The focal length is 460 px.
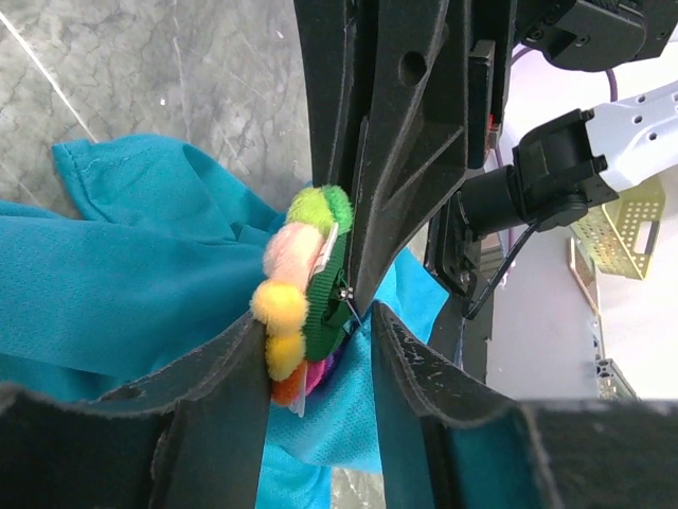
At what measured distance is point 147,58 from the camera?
0.252 metres

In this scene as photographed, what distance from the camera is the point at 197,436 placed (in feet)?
0.211

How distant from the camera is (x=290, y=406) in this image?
0.137 meters

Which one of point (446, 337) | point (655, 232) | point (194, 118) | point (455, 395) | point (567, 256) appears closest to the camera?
point (455, 395)

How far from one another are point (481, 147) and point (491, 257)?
1.125 ft

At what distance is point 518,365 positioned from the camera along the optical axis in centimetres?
51.6

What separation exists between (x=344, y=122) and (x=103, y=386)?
13.0 centimetres

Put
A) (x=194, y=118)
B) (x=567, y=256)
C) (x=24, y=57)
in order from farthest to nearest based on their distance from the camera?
1. (x=567, y=256)
2. (x=194, y=118)
3. (x=24, y=57)

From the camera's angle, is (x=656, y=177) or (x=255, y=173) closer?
(x=255, y=173)

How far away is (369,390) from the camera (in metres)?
0.161

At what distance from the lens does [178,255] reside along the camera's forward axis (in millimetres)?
190

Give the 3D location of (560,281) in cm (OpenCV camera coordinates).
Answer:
(35.5, 4.3, 72.5)

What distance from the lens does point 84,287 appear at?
15.3cm

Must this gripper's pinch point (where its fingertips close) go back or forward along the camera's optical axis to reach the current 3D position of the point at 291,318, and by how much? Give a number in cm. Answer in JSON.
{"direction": "back", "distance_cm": 2.7}

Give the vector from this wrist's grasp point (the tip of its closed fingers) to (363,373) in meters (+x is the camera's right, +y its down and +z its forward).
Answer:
(0.013, 0.023, 0.010)

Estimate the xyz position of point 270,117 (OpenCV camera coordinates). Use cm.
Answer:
(-4.7, -9.4, 31.5)

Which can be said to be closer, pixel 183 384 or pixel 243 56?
pixel 183 384

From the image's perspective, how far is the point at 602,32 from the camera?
20.8 centimetres

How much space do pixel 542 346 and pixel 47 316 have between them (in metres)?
0.584

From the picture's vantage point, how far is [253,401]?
0.338 ft

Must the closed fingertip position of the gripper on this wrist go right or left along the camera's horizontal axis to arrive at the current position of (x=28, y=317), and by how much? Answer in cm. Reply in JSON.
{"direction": "left", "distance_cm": 8.9}

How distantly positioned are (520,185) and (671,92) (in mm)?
133

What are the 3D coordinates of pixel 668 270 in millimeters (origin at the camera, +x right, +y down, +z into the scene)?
(918, 45, 1250)

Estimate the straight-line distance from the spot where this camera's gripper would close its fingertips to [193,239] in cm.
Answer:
9.7

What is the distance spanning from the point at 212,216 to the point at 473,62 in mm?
142

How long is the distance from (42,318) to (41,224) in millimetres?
36

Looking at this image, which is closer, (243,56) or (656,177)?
(243,56)
